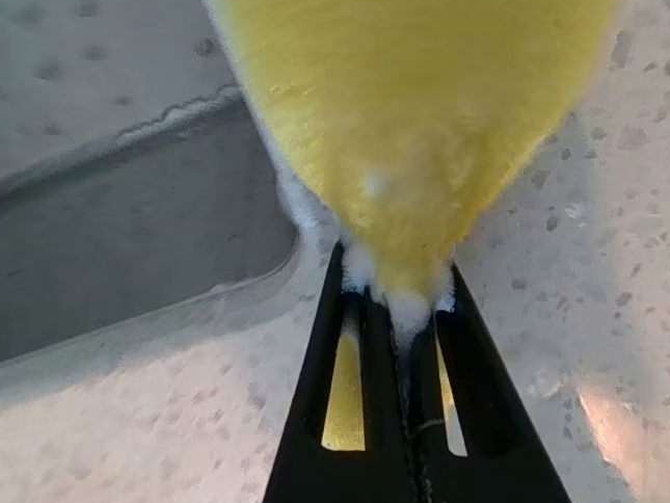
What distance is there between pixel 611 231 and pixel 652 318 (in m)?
0.023

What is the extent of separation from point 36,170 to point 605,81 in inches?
12.45

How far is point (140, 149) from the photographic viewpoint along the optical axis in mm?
350

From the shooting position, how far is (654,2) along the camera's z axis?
0.388 ft

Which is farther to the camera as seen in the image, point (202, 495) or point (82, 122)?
point (82, 122)

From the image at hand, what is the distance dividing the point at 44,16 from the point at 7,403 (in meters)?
0.252

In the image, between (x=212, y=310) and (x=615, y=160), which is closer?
(x=615, y=160)

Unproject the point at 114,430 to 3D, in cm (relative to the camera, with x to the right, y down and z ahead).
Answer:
(-5.2, 4.2, 15.5)

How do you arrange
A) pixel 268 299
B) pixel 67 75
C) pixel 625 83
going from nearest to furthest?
pixel 625 83, pixel 268 299, pixel 67 75

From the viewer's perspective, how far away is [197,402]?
0.151m

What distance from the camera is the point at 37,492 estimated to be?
0.533ft

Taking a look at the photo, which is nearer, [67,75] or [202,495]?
[202,495]

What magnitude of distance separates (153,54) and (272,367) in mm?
242

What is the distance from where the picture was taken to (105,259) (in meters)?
0.366

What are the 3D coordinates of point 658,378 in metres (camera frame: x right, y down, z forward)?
(0.072, 0.028, 0.148)

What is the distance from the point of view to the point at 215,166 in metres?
0.349

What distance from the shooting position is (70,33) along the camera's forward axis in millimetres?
340

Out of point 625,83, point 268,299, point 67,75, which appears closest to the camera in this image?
point 625,83

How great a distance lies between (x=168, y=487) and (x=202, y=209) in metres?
0.212

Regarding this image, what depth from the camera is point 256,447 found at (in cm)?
15.7

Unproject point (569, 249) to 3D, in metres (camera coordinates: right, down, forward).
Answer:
(0.048, 0.000, 0.136)

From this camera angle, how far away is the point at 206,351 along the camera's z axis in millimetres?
146

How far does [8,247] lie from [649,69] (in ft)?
1.136
